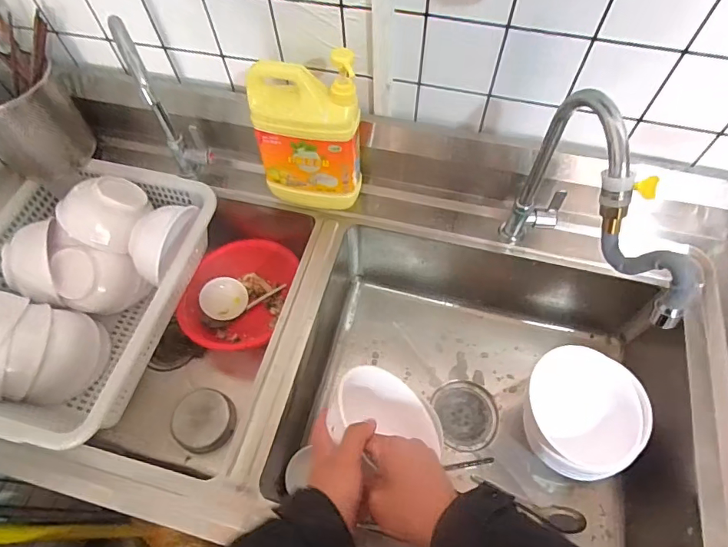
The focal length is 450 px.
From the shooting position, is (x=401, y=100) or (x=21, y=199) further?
(x=21, y=199)

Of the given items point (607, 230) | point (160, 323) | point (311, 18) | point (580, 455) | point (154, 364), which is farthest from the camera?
point (154, 364)

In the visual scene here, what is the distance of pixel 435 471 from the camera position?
1.458 ft

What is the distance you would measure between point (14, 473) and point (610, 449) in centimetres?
115.1

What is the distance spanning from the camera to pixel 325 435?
505mm

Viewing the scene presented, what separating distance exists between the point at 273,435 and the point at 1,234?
59.0cm

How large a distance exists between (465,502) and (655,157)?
573 millimetres

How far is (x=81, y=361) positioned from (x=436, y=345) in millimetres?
592

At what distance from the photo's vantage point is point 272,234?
0.95 metres

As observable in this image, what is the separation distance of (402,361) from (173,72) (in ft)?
2.10

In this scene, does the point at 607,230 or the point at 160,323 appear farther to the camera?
the point at 160,323

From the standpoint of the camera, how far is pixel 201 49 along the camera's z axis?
28.01 inches

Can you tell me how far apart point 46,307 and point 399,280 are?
584 millimetres

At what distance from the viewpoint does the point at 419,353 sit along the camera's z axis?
0.83 meters

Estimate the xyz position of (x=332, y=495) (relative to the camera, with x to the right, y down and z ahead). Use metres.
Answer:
(-0.029, 0.203, 0.416)

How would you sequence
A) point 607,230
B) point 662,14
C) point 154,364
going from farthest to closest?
point 154,364 → point 662,14 → point 607,230

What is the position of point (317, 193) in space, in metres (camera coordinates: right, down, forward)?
(-0.073, -0.125, 0.710)

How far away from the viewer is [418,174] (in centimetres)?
79.2

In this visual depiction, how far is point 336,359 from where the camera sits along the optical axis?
818mm

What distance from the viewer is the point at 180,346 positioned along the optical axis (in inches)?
32.93

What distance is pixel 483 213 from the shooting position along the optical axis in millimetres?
739

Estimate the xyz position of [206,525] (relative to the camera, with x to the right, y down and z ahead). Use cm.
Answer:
(-18.5, 29.7, 53.6)
